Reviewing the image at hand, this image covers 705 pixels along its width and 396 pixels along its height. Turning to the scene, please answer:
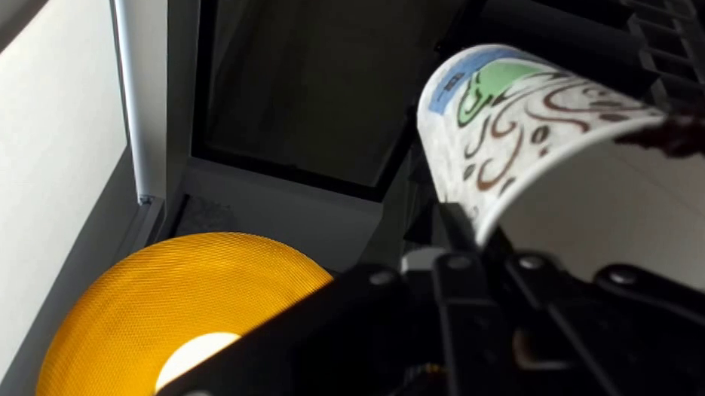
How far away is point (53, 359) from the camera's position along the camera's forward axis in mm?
788

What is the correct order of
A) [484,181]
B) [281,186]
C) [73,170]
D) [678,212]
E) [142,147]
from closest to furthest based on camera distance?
[484,181] < [678,212] < [73,170] < [142,147] < [281,186]

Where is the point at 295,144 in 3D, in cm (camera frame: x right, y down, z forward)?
(-17.7, -16.8, 173.3)

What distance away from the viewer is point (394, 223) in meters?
2.043

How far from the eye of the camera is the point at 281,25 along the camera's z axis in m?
1.519

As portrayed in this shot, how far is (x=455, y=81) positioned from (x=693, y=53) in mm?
3402

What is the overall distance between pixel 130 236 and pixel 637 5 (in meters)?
2.928

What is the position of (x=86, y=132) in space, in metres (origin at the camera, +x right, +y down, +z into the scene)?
(-0.517, -0.129, 1.077)

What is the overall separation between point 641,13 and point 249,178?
8.273 ft

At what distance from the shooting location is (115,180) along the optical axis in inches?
51.67

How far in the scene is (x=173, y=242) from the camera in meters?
0.890

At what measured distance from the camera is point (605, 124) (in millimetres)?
132

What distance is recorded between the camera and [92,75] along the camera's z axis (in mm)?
1033

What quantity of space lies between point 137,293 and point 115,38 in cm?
53.7

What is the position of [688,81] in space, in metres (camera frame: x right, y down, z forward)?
(1.723, -0.599, 2.799)

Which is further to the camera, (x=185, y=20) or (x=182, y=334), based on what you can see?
(x=185, y=20)

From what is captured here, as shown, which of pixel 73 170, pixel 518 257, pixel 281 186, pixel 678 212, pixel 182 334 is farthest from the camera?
pixel 281 186

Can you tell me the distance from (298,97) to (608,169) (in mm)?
1491

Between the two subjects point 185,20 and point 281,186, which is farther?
point 281,186

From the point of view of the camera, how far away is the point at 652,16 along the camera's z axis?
305.7cm

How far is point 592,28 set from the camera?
2744 mm

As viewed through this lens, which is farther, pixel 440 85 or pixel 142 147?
pixel 142 147

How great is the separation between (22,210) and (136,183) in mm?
553
